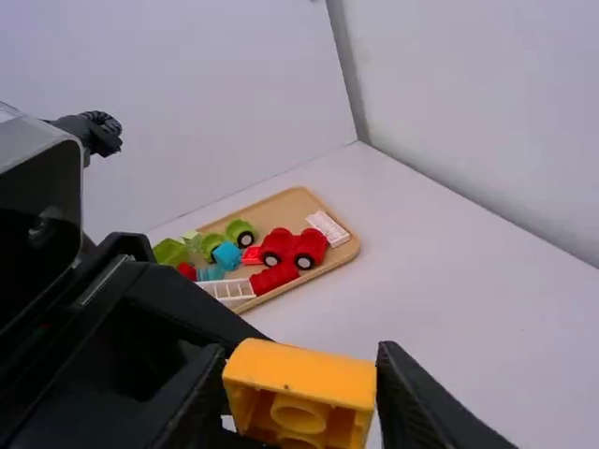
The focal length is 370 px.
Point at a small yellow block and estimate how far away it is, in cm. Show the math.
Pixel: (300, 369)
Endpoints: (223, 384), (372, 414)
Apparent size = √((372 − 223)² + (414 − 384)²) = 152 px
True size ≈ 3.3 cm
Distance = focal length × true size / apparent size = 370 × 3.3 / 152 = 8.0 cm
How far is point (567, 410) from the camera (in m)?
0.283
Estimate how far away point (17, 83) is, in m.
0.608
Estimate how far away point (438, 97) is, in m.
0.561
